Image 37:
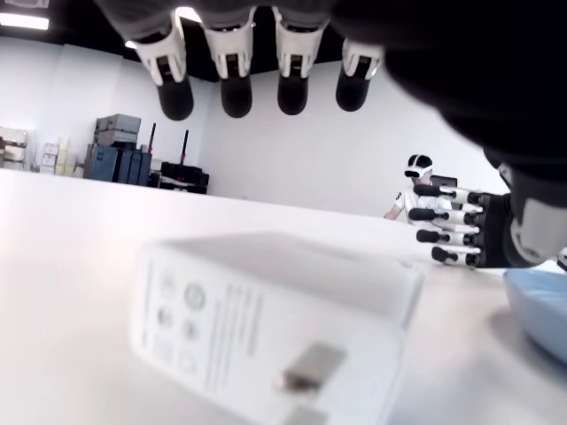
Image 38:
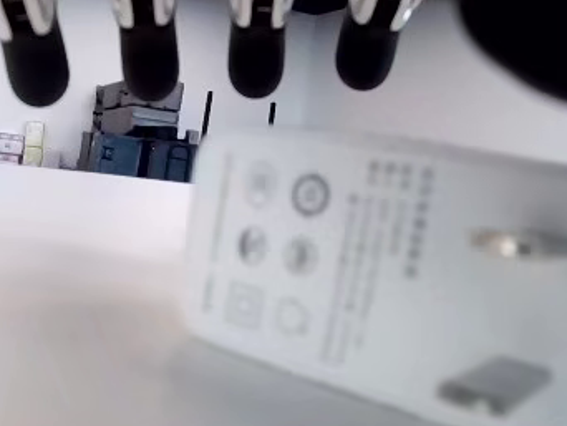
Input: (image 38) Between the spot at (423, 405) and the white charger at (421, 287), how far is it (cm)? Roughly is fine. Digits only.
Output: 1
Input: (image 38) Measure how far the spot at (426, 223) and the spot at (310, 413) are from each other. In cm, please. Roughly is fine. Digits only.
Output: 2
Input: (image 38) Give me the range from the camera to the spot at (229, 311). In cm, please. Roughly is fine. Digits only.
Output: 8
